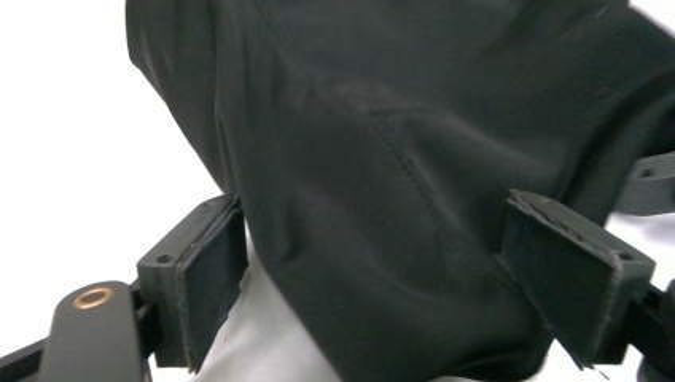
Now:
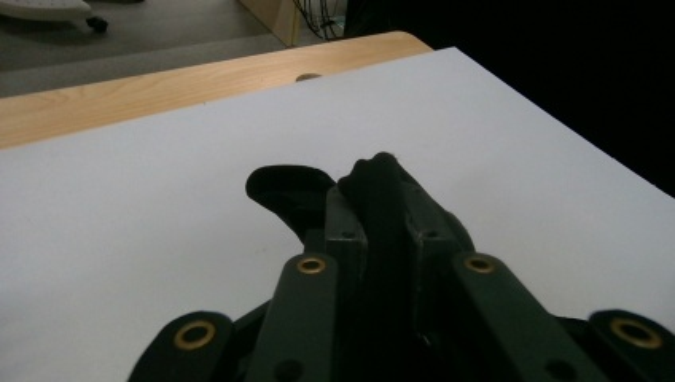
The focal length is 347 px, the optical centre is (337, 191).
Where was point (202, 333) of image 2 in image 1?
on the gripper
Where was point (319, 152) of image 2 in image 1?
out of view
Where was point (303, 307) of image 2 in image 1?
on the gripper
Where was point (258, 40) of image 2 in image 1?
out of view
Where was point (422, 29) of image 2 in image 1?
out of view
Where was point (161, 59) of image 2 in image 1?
out of view
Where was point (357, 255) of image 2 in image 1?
on the gripper
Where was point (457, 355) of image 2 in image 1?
on the gripper
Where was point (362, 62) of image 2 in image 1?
out of view
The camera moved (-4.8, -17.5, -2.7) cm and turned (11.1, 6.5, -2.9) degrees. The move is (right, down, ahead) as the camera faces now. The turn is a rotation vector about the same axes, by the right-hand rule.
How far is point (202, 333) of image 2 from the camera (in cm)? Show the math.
In image 1: it moves with the camera, so can't triangulate
Depth by eye ≈ 6.2 cm
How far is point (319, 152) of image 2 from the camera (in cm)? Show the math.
In image 1: out of view, so can't triangulate
Depth by eye ≈ 32.6 cm
